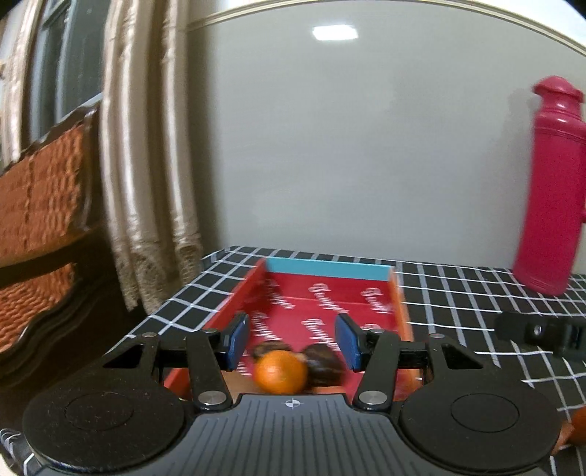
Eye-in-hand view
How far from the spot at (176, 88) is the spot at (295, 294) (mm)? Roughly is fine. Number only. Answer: 463
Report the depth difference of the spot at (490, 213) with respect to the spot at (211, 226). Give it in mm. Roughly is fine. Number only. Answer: -208
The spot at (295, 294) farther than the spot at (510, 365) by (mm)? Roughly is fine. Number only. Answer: 155
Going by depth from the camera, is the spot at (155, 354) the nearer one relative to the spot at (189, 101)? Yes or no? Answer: yes
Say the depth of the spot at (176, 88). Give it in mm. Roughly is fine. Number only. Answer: 444
